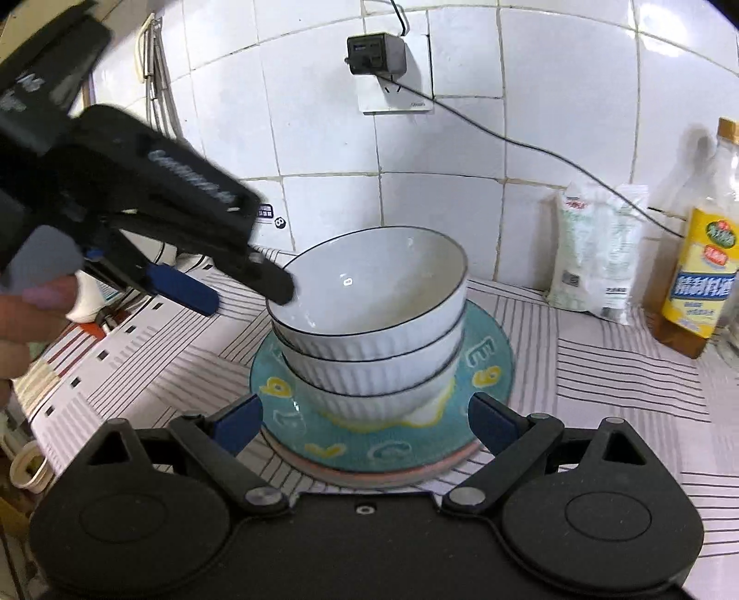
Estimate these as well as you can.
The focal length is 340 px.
Operator: What's the camera depth reading for the point at x=457, y=230 in millimeters?
Robot: 394
Operator: What depth does the camera see the point at x=152, y=82 at in millimeters?
Robot: 368
Operator: From where this photo was taken, how far away is the point at x=283, y=160 in millimeters?
Robot: 423
Operator: How much farther from the camera is the point at x=516, y=224 than the point at x=517, y=371 in millimeters?
Robot: 74
Operator: I need to know which is nearer the camera, the point at x=288, y=329 or the point at x=256, y=347.
Robot: point at x=288, y=329
Operator: The point at x=457, y=230 and the point at x=152, y=82: distance in millimeters?
Robot: 538
